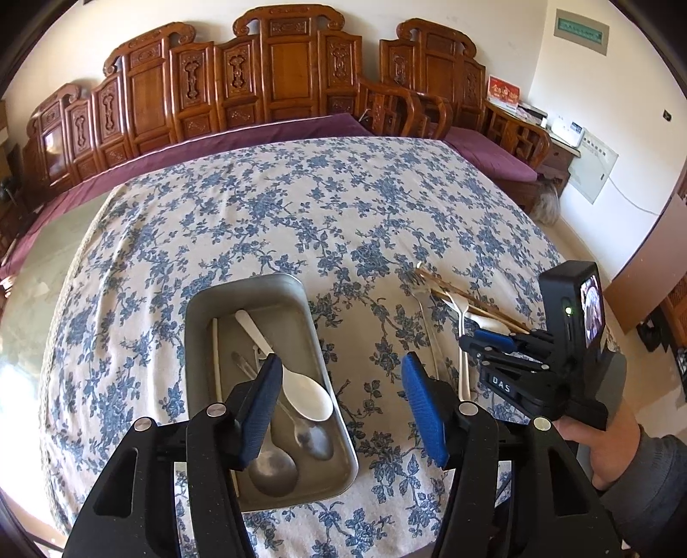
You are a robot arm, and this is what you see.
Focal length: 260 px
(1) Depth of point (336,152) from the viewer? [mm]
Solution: 562
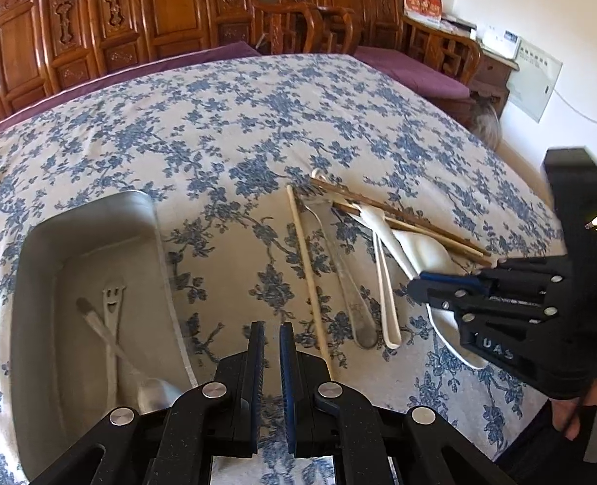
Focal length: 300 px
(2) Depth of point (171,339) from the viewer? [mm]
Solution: 189
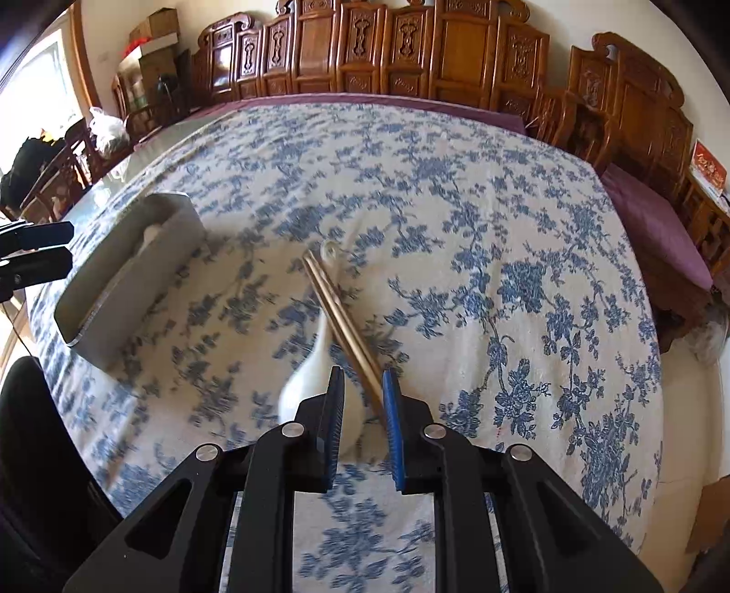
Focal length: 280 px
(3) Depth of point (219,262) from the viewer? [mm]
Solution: 258
